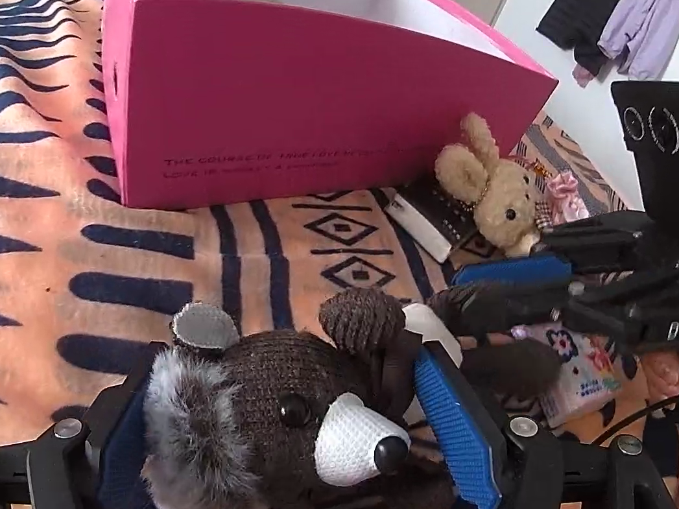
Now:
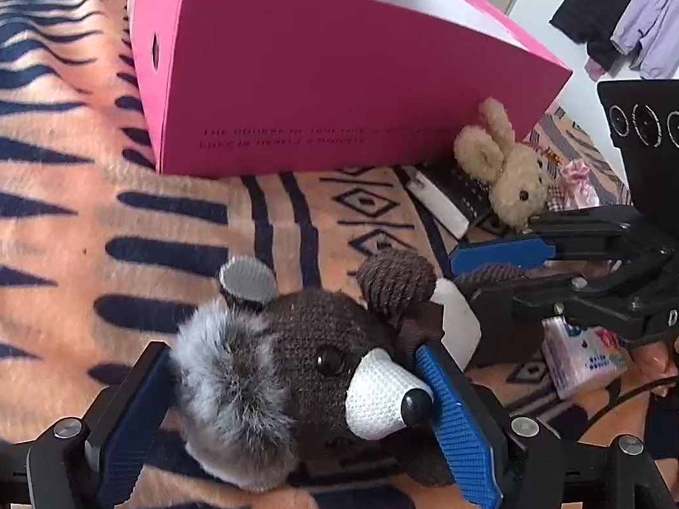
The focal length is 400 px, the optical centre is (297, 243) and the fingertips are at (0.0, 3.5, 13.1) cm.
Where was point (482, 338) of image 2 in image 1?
[464, 362]
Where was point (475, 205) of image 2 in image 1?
[457, 227]
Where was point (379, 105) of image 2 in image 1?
[352, 126]
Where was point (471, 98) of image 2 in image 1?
[452, 114]
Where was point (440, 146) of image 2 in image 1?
[421, 166]
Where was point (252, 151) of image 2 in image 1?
[220, 179]
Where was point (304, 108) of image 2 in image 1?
[271, 134]
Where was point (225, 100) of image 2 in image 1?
[186, 129]
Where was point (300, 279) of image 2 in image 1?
[269, 314]
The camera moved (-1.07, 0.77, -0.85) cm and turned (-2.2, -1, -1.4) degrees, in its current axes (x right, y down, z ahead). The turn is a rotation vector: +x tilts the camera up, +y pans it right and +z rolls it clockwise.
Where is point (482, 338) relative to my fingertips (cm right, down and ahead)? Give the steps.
In image 1: (464, 362)
Lens distortion: too large to triangulate
Depth ≈ 15.1 cm
Right of the camera ≈ 7.7 cm
Down from the camera ≈ 3.9 cm
From the fingertips = (right, down, depth) − fingertips = (7.7, 3.9, 15.1) − (0.0, 3.5, 13.1) = (7.7, 0.4, 2.0) cm
Would closing now pinch that exact spot? no
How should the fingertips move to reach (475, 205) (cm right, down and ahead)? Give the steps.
In image 1: (457, 227)
Lens distortion: too large to triangulate
Depth ≈ 22.6 cm
Right of the camera ≈ 10.8 cm
Down from the camera ≈ -2.3 cm
From the fingertips = (right, down, depth) − fingertips = (10.8, -2.3, 22.6) − (0.0, 3.5, 13.1) = (10.8, -5.8, 9.5) cm
Would closing now pinch that exact spot? no
